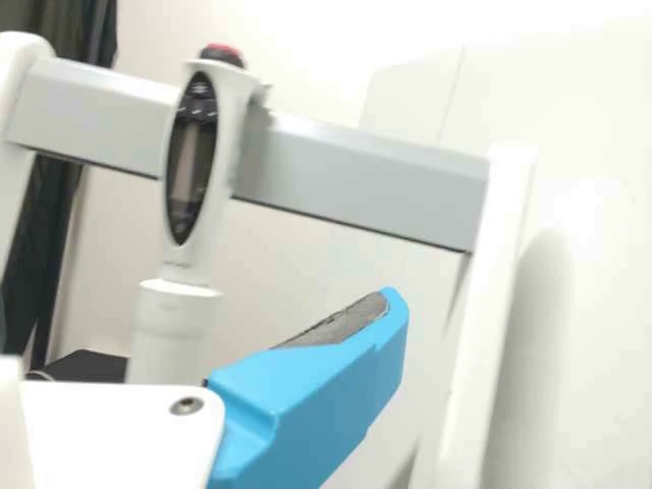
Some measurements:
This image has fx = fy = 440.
Q1. I'm trying to tell which is farther from the camera, the spot at pixel x=528, y=40 or the spot at pixel x=405, y=74.
[a] the spot at pixel x=528, y=40 [b] the spot at pixel x=405, y=74
A1. b

Q2. How far does the spot at pixel x=445, y=169 sit from the spot at pixel x=405, y=74?
[a] 0.219m [b] 0.462m
A2. a

Q3. Less than 1m from the camera: is that where the spot at pixel x=324, y=284 is?
[a] No [b] Yes
A3. b

Q4. How much distance separates the camera from the spot at pixel x=385, y=249?
[a] 0.806m [b] 3.481m [c] 0.388m [d] 1.675m
A4. c

